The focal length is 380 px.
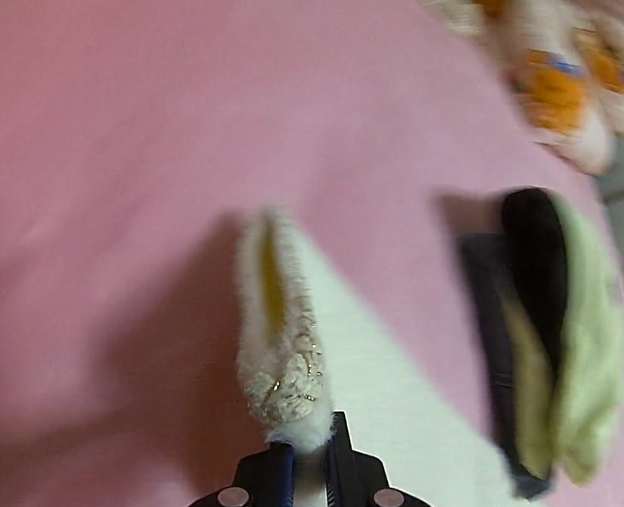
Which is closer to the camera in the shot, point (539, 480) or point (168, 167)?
point (168, 167)

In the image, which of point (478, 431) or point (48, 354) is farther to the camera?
point (478, 431)

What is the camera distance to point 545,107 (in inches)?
29.96

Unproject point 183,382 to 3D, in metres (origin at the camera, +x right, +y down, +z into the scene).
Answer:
(-0.055, 0.054, 0.151)

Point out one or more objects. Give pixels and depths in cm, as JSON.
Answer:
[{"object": "rolled quilt", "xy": [572, 62], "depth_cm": 69.4}, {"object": "pink blanket", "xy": [87, 186], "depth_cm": 16.4}]

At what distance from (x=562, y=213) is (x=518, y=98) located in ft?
2.39

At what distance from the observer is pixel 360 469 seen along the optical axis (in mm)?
86

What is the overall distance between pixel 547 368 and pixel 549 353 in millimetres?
13

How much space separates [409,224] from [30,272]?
0.24m

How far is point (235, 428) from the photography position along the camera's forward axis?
0.498 feet

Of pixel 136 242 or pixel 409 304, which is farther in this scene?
pixel 409 304

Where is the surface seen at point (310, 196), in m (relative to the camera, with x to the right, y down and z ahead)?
(-0.001, -0.034, 0.226)

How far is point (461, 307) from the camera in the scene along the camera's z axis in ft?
0.91

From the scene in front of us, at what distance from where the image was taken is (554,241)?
0.27m

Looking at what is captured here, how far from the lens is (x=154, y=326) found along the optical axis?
0.510 ft

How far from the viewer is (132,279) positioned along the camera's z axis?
16.0 centimetres

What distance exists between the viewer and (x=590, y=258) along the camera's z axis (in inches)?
10.22
